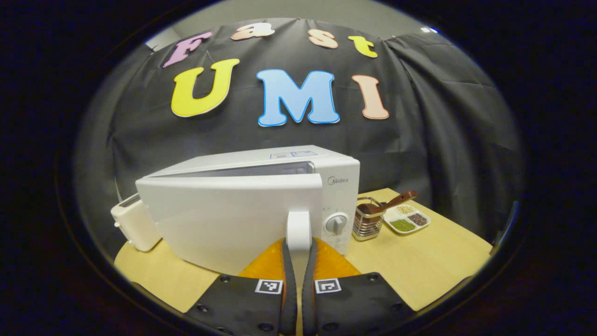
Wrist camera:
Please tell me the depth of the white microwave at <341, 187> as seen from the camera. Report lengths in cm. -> 23.7 centimetres.
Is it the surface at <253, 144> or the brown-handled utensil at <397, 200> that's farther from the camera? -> The surface at <253, 144>.
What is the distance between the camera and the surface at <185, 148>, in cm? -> 51.2 centimetres.
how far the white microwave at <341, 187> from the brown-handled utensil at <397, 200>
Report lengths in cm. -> 16.8 centimetres.
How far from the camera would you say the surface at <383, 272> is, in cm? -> 22.5 centimetres.
